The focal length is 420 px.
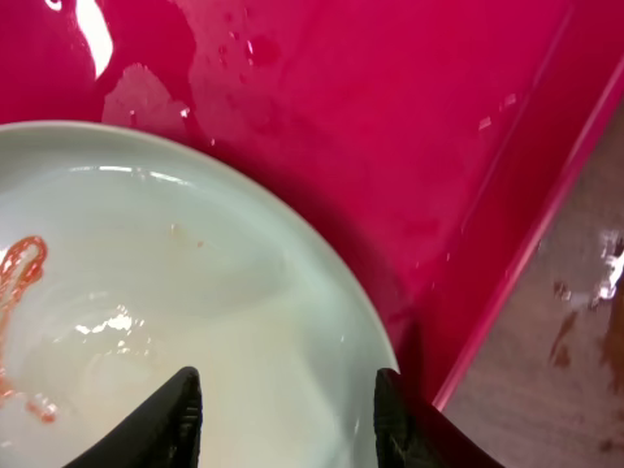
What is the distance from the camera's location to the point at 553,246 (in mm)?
128

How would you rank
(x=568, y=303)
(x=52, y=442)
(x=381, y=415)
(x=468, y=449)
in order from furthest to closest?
1. (x=52, y=442)
2. (x=568, y=303)
3. (x=381, y=415)
4. (x=468, y=449)

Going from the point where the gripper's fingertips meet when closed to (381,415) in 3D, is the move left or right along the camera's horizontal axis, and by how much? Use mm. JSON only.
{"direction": "right", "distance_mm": 20}

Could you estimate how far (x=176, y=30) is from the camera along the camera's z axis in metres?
0.112

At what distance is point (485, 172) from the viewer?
121mm

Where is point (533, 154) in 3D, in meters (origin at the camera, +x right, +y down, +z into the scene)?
(0.060, -0.022, 0.117)

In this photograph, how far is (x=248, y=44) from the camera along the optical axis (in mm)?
113

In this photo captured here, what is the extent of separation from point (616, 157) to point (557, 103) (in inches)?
0.97

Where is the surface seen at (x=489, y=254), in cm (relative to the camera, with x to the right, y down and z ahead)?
(5.1, 0.6, 12.4)

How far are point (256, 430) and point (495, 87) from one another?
0.133 meters

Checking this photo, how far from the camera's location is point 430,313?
13.4cm

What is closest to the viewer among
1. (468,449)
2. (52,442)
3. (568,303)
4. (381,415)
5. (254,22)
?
(468,449)

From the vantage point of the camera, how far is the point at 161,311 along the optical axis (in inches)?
5.38

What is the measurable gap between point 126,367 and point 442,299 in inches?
4.27

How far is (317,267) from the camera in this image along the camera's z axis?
0.127 meters

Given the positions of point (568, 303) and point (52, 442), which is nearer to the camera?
point (568, 303)

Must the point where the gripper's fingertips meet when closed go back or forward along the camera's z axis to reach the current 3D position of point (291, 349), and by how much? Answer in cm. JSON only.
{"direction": "forward", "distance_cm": 4.4}

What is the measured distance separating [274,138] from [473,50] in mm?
57

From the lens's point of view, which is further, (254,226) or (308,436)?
(308,436)

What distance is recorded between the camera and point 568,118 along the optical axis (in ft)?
0.368

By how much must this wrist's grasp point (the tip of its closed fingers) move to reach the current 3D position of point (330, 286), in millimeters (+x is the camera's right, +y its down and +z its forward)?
(11, -18, 34)

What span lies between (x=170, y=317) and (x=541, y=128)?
123 millimetres

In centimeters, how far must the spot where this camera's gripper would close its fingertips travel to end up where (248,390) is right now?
5.5

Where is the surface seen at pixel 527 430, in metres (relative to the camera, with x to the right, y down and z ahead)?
(0.073, 0.067, 0.148)

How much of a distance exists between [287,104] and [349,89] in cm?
1.7

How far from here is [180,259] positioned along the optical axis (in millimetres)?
130

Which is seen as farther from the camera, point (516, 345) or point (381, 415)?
point (516, 345)
